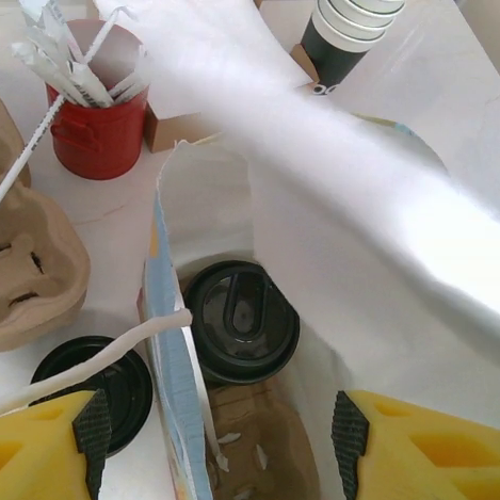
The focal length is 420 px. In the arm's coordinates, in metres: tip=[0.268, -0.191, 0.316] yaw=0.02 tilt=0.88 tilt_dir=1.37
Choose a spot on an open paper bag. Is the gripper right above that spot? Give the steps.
Open paper bag: at (174, 367)
Spot straight below the gripper: (182, 419)
Gap right in the picture ≈ -0.003 m
Gap up in the picture ≈ 0.017 m
Picture right, in the arm's axes = (cos(yaw), sin(yaw)) = (cos(0.02), sin(0.02)) = (1.000, 0.020)
Picture up, in the arm's axes = (-sin(yaw), cos(yaw)) = (-0.020, 1.000)
Move = gap right · picture right + gap up · picture up = -0.003 · (1.000, 0.020) + 0.017 · (-0.020, 1.000) = (-0.003, 0.017) m
Goal = tip + move = (0.268, -0.191) + (-0.003, 0.017) = (0.265, -0.174) m
Length of the move = √((-0.003)² + 0.017²) = 0.017 m
Lined up (within 0.02 m)? 0.017 < 0.02, so yes
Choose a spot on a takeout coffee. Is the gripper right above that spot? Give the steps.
Takeout coffee: at (240, 321)
Spot straight below the gripper: (182, 419)
Gap right in the picture ≈ 0.061 m
Gap up in the picture ≈ 0.067 m
Picture right, in the arm's axes = (cos(yaw), sin(yaw)) = (cos(0.02), sin(0.02)) = (1.000, 0.020)
Picture up, in the arm's axes = (-sin(yaw), cos(yaw)) = (-0.020, 1.000)
Move = gap right · picture right + gap up · picture up = 0.061 · (1.000, 0.020) + 0.067 · (-0.020, 1.000) = (0.060, 0.068) m
Goal = tip + move = (0.268, -0.191) + (0.060, 0.068) = (0.328, -0.123) m
Length of the move = √(0.060² + 0.068²) = 0.091 m
Lined up (within 0.02 m)? 0.091 ≥ 0.02, so no
